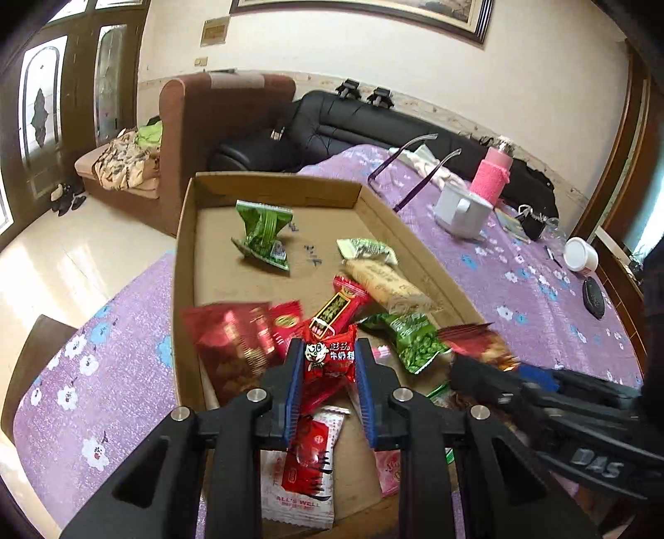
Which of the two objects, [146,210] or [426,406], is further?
[146,210]

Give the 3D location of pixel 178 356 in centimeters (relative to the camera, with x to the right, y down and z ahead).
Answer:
(-7.6, 3.9, 10.7)

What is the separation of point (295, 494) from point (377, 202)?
0.289 meters

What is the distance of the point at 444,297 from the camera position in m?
0.215

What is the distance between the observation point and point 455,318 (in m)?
0.203

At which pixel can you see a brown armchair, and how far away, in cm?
[216, 124], 102.3 cm

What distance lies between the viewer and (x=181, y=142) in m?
0.904

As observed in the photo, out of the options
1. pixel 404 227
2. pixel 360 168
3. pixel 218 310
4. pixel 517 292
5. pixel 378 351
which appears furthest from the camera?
pixel 360 168

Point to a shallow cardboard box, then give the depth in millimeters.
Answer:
[273, 189], 269 millimeters

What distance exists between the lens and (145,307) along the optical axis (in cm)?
15.3

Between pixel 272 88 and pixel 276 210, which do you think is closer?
pixel 276 210

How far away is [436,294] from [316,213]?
0.163 metres

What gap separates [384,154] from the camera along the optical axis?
59.3 cm

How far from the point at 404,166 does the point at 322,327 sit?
1.843 feet

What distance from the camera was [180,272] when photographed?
0.149 meters

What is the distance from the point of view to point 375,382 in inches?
3.41

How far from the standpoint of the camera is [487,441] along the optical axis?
5.1 centimetres

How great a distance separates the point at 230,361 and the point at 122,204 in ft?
6.433

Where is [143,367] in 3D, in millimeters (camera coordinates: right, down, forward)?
(-118, 56, 122)

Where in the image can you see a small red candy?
(329, 362)
